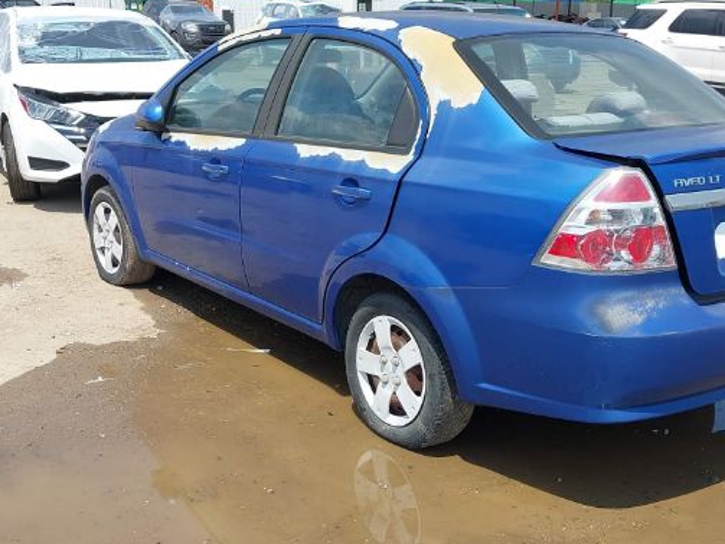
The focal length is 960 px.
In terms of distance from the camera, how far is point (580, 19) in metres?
37.8

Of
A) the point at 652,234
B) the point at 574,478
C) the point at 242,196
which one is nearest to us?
the point at 652,234

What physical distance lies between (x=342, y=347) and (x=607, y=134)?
4.82ft

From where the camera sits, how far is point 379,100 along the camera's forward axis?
12.9 ft

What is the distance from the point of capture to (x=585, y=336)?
10.3 ft

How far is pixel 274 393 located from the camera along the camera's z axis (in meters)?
4.57

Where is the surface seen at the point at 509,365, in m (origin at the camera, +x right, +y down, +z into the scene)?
(0.52, 0.33, 3.37)

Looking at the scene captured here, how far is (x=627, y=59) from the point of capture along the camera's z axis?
14.1 ft

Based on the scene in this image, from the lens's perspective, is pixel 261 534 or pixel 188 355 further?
pixel 188 355

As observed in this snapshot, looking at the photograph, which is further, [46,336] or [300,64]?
[46,336]

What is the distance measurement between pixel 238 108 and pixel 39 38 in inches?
197

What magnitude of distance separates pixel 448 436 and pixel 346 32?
1.81 m

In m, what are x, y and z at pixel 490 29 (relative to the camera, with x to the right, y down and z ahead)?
(0.54, -1.02, 4.03)

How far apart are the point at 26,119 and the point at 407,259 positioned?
5401 millimetres

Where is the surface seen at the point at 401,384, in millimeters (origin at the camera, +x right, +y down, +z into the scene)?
(158, 456, 3871)

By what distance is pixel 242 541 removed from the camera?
3305 mm

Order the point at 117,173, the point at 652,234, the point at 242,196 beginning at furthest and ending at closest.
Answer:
the point at 117,173, the point at 242,196, the point at 652,234

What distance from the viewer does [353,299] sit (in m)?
4.06

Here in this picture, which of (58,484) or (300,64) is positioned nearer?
(58,484)

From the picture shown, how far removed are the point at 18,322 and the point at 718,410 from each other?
3.80m

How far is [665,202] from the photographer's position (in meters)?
3.18

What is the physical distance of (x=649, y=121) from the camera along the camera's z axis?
3.77 meters

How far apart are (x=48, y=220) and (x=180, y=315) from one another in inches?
113
